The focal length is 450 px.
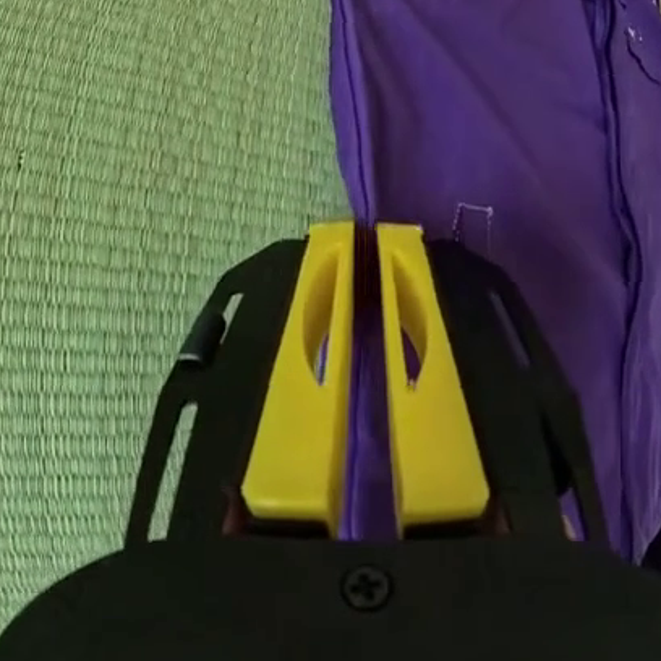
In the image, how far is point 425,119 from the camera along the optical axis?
7.63 inches

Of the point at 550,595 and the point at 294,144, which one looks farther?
the point at 294,144

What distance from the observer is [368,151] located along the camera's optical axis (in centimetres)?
17.1

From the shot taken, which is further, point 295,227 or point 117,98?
point 295,227

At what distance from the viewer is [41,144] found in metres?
0.121

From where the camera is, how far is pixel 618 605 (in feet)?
0.155

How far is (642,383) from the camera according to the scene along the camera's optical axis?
312 mm

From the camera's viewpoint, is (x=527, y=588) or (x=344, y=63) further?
(x=344, y=63)

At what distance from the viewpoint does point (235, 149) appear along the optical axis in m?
0.155

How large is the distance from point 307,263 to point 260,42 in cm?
11.0

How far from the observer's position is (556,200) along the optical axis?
0.247m

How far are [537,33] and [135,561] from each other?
332 millimetres

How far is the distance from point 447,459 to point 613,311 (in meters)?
0.276

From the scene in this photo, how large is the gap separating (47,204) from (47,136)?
0.022 m

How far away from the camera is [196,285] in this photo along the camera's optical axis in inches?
6.02

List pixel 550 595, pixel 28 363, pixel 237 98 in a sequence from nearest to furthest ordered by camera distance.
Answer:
pixel 550 595 → pixel 28 363 → pixel 237 98

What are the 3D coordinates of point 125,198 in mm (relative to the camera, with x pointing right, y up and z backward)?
(-68, 41, -137)

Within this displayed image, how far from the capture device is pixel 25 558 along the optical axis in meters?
0.125

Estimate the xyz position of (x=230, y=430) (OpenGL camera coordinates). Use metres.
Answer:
(-0.017, -0.017, -0.077)

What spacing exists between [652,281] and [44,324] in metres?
0.397

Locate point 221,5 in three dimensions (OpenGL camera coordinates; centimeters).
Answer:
(-4.6, 12.3, -14.4)

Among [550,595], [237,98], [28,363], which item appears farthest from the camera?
[237,98]

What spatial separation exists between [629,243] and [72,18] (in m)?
0.361
